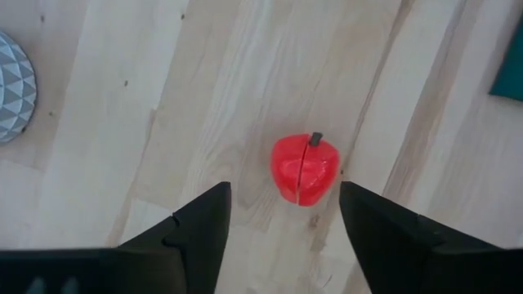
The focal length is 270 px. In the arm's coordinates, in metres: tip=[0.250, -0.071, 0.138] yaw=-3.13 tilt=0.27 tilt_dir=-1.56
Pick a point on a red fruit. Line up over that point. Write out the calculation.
Red fruit: pixel (304, 156)
Going straight down, the gripper lands at: (277, 163)
Gap right in the picture ~ 0.021 m
Gap up in the picture ~ 0.006 m
Picture right, in the arm's axes = (cos(yaw), sin(yaw)) = (cos(-3.13), sin(-3.13)) = (-1.000, -0.012)
Picture up, in the arm's axes = (-sin(yaw), cos(yaw)) = (0.012, -1.000)
Move = gap right * picture right + gap up * picture up = 0.021 * (-1.000, -0.012) + 0.006 * (0.012, -1.000) = (-0.021, -0.006) m
Goal = tip + move = (0.250, -0.071) + (-0.021, -0.006) = (0.229, -0.077) m
Distance to move = sqrt((-0.021)**2 + (-0.006)**2) = 0.022 m
Already lined up (within 0.02 m)? 0.022 >= 0.02, so no
